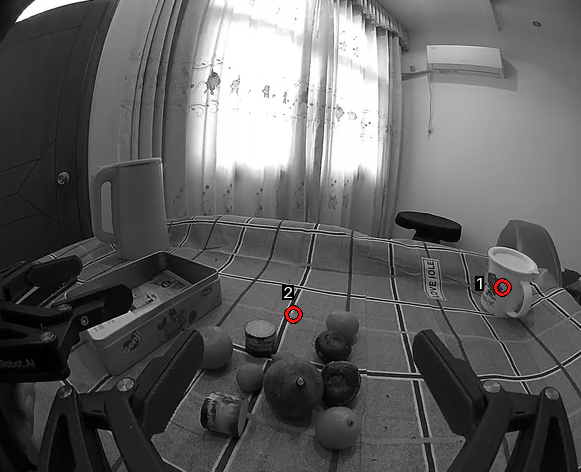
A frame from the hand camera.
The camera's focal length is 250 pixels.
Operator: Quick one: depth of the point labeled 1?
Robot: 286 mm.
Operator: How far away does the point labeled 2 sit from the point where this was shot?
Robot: 319 mm.
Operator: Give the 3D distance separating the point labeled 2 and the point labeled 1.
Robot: 332 mm.
